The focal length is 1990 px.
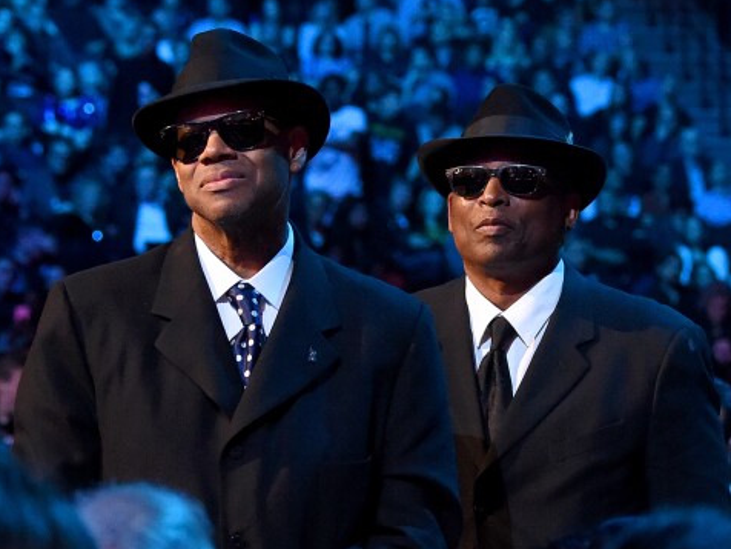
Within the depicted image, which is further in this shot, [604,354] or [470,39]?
[470,39]

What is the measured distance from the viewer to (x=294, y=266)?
412 centimetres

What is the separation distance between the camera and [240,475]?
388 centimetres

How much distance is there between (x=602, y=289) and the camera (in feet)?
16.3

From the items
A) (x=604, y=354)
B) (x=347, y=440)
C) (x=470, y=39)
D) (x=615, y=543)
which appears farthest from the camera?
(x=470, y=39)

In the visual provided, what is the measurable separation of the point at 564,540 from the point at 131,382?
165 cm

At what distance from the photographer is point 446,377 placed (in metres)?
4.59

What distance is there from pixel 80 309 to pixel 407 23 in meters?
15.3

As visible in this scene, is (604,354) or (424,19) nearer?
(604,354)

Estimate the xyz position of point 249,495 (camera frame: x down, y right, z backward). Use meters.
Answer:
(0.43, -0.22, -3.85)

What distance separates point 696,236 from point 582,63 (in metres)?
2.95

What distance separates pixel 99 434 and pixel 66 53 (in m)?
13.6

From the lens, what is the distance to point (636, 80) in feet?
62.2

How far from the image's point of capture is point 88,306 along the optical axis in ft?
13.4

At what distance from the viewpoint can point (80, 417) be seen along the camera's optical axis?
4.00 meters

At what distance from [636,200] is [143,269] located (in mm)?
13333

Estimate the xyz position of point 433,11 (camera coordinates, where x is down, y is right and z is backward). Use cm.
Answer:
(-251, 65, -1910)

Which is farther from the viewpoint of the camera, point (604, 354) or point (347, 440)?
point (604, 354)

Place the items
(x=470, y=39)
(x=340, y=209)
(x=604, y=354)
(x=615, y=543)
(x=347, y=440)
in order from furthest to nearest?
1. (x=470, y=39)
2. (x=340, y=209)
3. (x=604, y=354)
4. (x=347, y=440)
5. (x=615, y=543)

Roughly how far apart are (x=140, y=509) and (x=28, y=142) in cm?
1368

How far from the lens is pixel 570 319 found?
191 inches

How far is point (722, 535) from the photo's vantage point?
6.83 feet

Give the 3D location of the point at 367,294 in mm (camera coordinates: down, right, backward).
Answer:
(41, 5, -4125)
